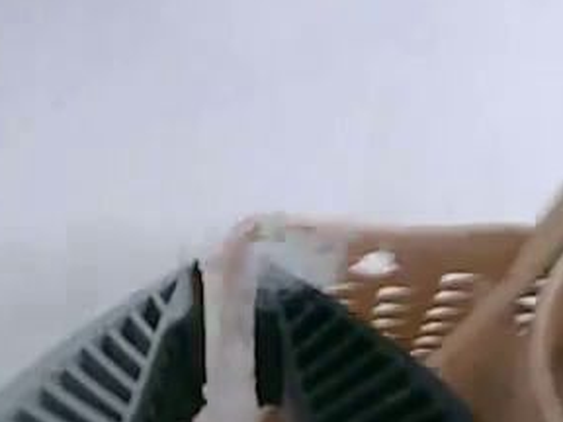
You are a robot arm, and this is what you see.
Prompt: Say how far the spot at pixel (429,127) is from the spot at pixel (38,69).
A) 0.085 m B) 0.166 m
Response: B

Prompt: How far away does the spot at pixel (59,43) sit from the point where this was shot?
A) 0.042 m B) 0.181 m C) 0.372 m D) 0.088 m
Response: C

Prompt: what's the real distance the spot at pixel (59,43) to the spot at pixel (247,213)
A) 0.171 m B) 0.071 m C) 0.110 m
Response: C

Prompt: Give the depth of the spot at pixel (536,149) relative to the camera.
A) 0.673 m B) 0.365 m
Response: B

